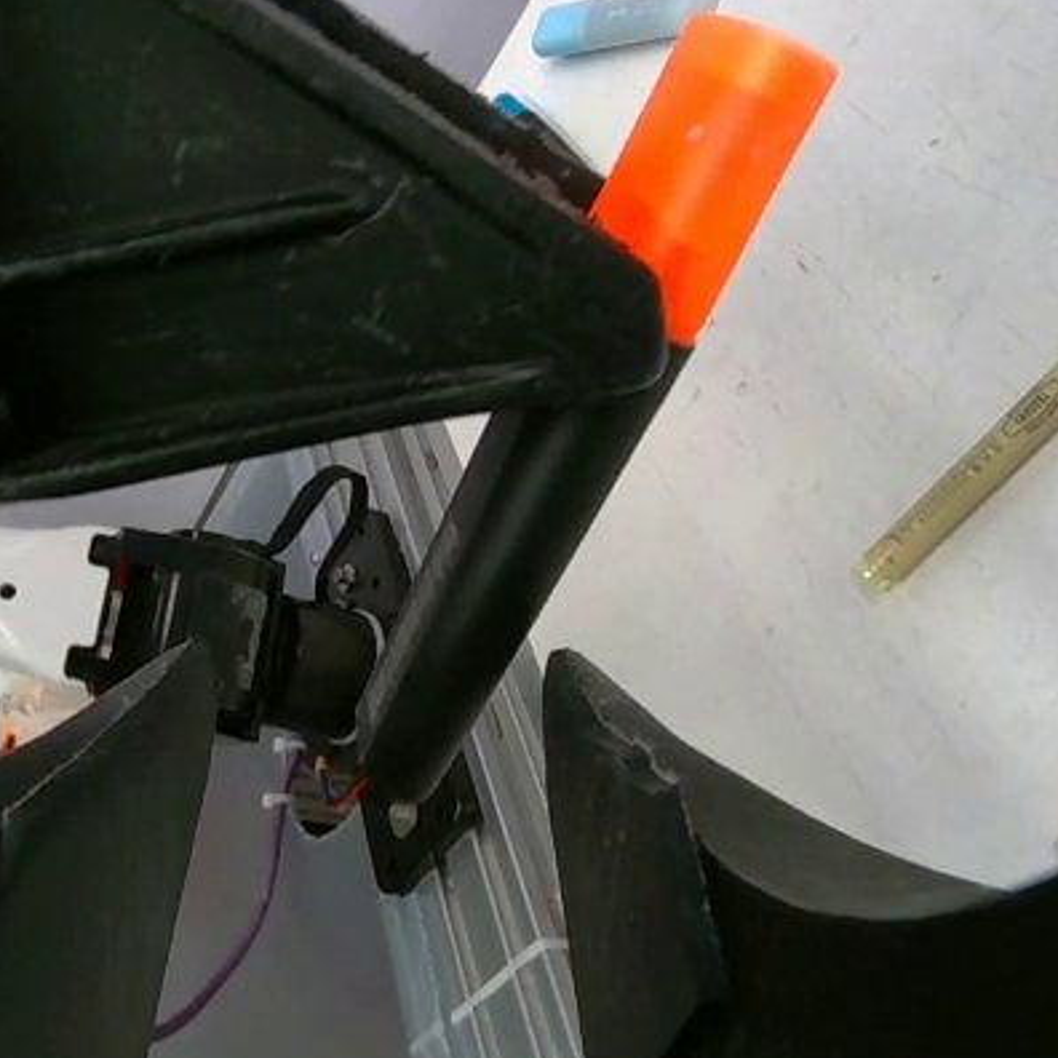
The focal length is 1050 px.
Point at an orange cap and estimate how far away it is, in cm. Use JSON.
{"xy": [736, 94], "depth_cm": 10.9}
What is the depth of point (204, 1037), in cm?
60.3
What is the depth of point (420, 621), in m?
0.138
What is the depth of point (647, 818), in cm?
8.9
